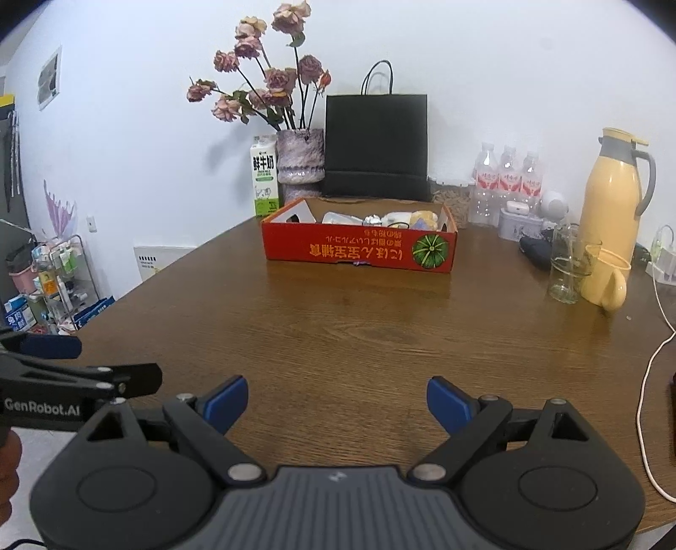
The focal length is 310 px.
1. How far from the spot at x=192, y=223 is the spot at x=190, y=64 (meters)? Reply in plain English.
Going straight from the spot at x=190, y=64 to the spot at x=192, y=223 covers 0.604 meters.
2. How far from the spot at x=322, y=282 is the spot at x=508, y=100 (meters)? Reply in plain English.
Going straight from the spot at x=508, y=100 to the spot at x=322, y=282 covers 0.674 meters.
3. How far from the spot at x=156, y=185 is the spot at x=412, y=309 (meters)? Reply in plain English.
Going straight from the spot at x=412, y=309 to the spot at x=156, y=185 covers 1.127 meters.
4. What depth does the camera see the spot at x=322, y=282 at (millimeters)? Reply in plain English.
The spot at x=322, y=282 appears at a camera distance of 464 millimeters.
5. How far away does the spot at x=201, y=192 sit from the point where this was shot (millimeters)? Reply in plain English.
Looking through the camera, the spot at x=201, y=192 is about 986 millimeters away.
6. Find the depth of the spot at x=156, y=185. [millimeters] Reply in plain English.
The z-distance from the camera to the spot at x=156, y=185 is 1023 millimeters.
